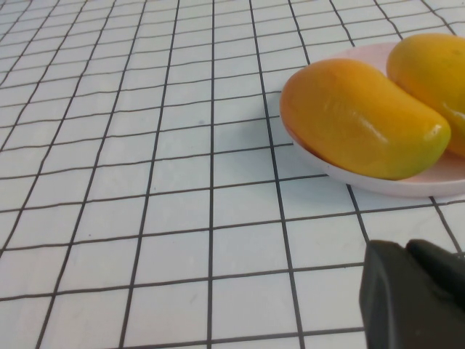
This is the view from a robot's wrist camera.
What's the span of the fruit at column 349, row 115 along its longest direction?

approx. 4.5 inches

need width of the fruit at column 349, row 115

approx. 2.5 inches

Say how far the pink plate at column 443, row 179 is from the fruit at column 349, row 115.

approx. 3.1 inches

